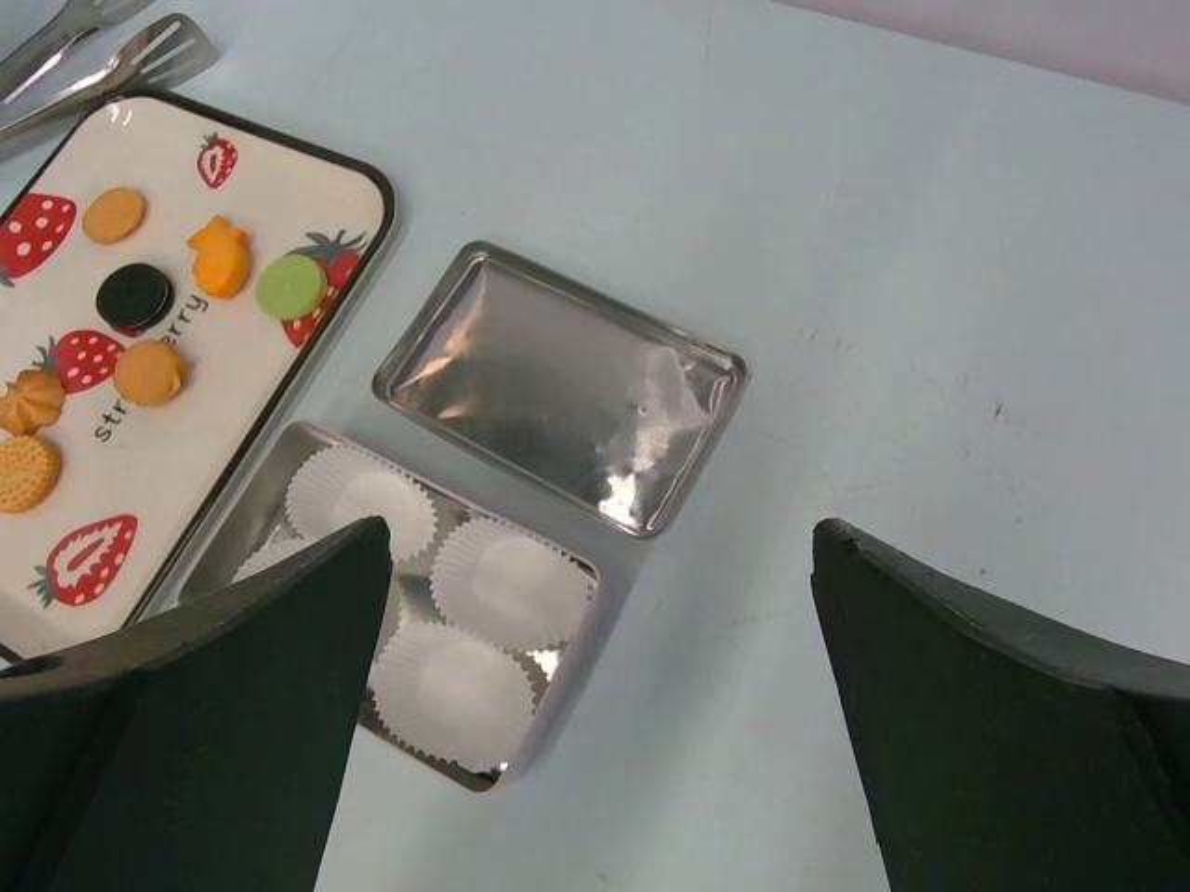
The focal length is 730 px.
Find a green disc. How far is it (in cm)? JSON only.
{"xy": [290, 287], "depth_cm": 45.5}
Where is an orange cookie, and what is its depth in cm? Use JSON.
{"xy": [151, 370], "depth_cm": 43.6}
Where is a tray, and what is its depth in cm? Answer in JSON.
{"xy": [145, 472], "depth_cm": 43.0}
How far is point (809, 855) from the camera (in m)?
0.33
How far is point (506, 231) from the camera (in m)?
0.46
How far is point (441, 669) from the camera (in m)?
0.35
